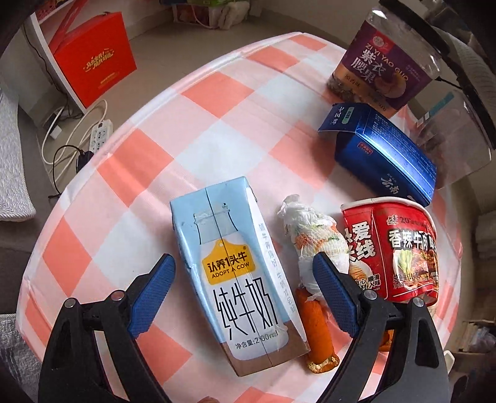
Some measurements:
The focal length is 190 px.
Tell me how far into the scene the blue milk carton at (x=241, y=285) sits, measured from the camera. about 10 centimetres
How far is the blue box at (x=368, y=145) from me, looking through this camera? about 13 centimetres
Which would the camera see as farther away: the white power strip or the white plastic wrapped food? the white power strip
